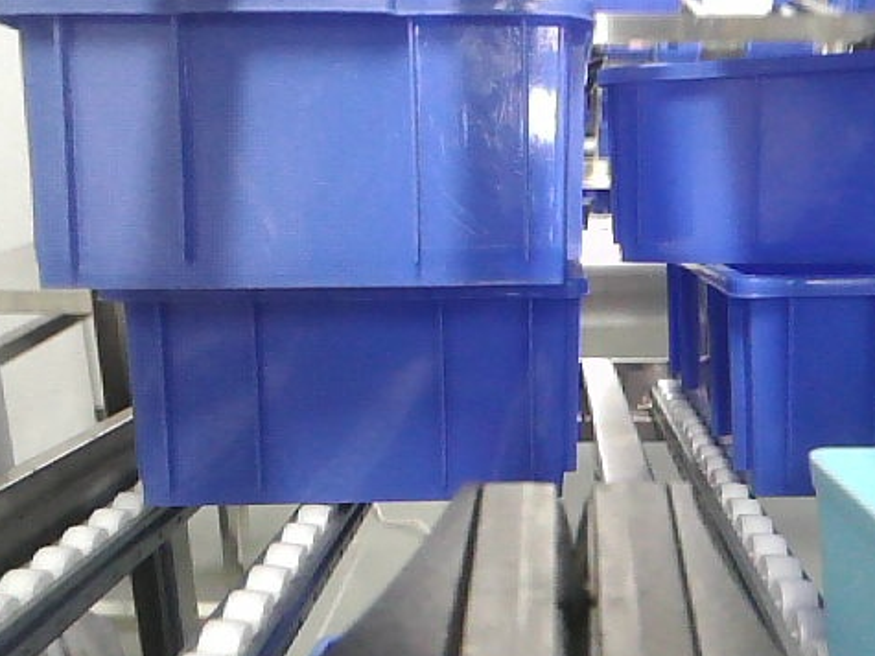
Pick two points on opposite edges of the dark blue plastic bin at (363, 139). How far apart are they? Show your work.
True size ≈ 33.3 cm
Edges: (32, 139), (581, 139)
Size in pixels = 581 − 32 = 549 px
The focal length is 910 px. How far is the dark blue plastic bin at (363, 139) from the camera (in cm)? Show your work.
Depth = focal length × true size ÷ size in pixels = 910 × 33.3 ÷ 549 = 55.2 cm
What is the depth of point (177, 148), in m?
0.557
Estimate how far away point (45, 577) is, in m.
0.599
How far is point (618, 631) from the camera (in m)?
0.082
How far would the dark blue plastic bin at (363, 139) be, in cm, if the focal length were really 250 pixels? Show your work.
Depth = focal length × true size ÷ size in pixels = 250 × 33.3 ÷ 549 = 15.2 cm
